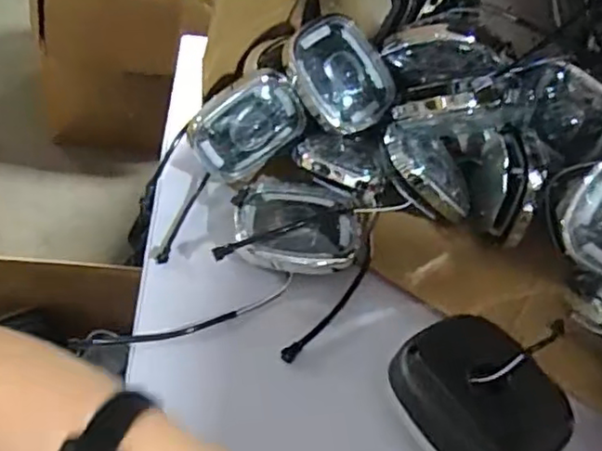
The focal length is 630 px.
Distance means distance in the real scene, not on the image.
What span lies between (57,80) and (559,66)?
55.63 inches

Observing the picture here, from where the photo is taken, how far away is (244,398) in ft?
1.683

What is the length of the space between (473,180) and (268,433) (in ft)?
1.079

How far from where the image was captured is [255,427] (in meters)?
0.507

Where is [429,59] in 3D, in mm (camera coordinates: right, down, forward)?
(118, -154, 599)

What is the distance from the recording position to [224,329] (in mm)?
532

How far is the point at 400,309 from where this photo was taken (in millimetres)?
592

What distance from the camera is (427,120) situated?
581 mm

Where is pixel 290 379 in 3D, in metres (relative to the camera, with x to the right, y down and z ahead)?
(-0.010, 0.123, 0.522)

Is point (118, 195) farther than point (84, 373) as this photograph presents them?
Yes

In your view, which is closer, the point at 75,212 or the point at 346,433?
the point at 346,433

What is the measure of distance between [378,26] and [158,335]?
0.383 metres

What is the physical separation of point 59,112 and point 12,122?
0.157 metres

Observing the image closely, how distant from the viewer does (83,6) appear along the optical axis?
1.462 meters

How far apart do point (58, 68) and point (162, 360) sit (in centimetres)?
135.7

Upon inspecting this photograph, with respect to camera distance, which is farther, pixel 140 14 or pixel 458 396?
pixel 140 14

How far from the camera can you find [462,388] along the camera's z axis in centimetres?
47.4

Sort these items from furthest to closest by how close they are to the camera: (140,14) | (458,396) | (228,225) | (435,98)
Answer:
(140,14), (228,225), (435,98), (458,396)

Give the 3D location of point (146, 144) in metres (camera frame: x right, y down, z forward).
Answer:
(-0.427, -0.224, 1.704)

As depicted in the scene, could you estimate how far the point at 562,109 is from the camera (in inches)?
23.71

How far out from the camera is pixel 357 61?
0.620 m

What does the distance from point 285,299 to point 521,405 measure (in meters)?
0.197

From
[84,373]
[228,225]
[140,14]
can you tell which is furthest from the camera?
[140,14]
